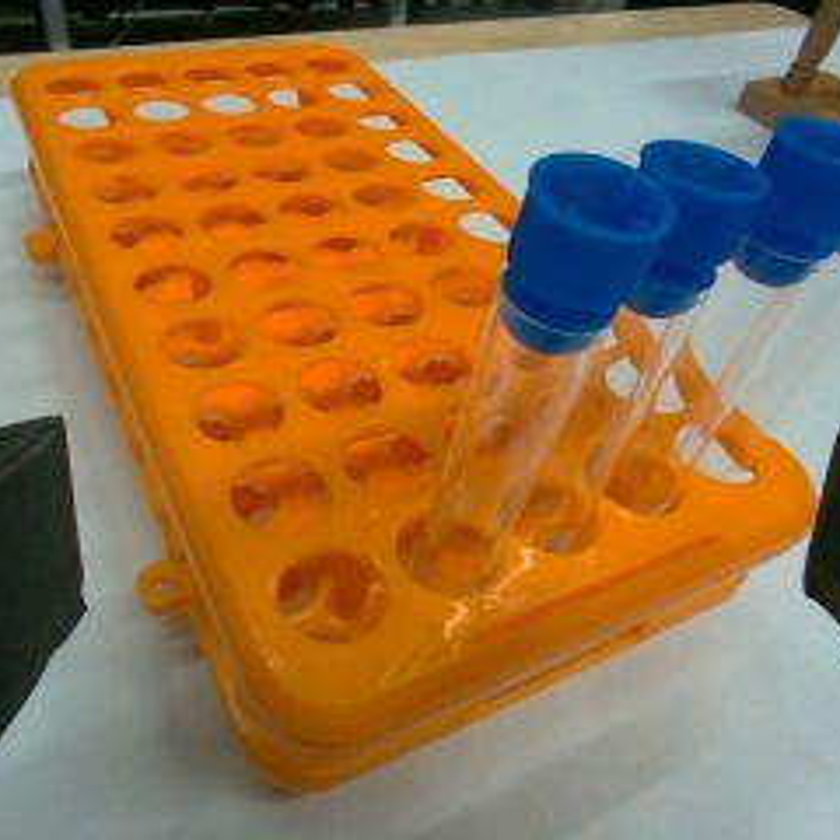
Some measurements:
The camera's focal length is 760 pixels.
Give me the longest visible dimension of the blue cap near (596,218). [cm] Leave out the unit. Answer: 2.2
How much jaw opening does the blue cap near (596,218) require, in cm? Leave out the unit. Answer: 1.4
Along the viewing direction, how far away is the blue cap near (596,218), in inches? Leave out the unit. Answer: 3.4
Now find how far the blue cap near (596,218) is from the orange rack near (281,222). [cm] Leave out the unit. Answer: 13.3
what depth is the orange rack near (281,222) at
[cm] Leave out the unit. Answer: 20.5
